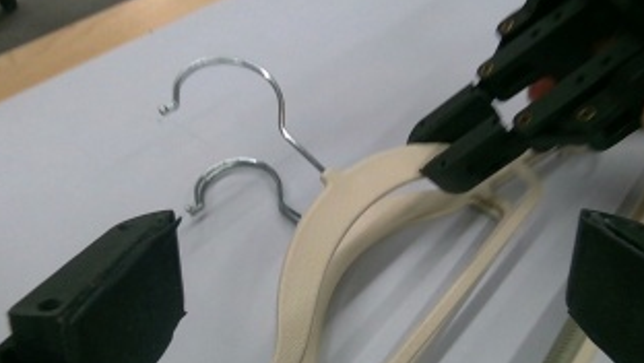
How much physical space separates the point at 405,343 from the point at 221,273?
9.7 centimetres

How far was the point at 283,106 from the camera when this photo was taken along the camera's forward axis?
301 millimetres

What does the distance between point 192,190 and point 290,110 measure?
0.086 m

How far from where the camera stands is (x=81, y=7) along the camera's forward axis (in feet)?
5.112

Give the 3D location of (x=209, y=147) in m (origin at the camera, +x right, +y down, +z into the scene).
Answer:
(-0.070, -0.021, 0.284)

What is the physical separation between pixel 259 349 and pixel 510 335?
11.6cm

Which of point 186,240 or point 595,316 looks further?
point 186,240

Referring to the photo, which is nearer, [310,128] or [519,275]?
[519,275]

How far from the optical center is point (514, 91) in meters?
0.208

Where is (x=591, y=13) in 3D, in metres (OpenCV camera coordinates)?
(0.108, -0.067, 0.181)

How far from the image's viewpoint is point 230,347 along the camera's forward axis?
202mm

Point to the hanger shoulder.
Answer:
[325,256]

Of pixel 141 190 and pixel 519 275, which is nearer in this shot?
pixel 519 275

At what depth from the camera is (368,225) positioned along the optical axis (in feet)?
0.775

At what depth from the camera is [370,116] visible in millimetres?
296

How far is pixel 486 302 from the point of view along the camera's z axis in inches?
8.31

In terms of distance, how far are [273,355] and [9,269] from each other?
0.152 m

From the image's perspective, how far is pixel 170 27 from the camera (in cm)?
36.9
